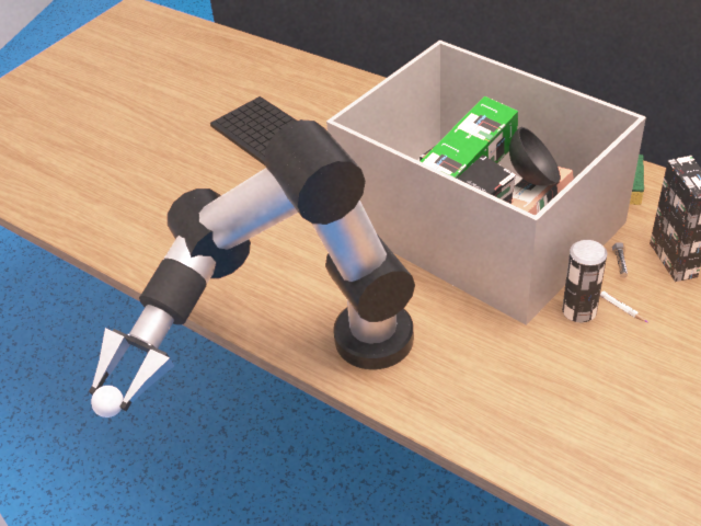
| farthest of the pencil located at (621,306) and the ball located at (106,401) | the pencil |
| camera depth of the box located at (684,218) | 1.43 metres |
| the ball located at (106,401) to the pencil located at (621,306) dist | 0.79 metres |
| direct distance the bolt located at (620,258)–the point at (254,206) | 0.65 metres |
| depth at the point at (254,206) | 1.22 metres |
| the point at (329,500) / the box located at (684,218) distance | 1.10 metres |
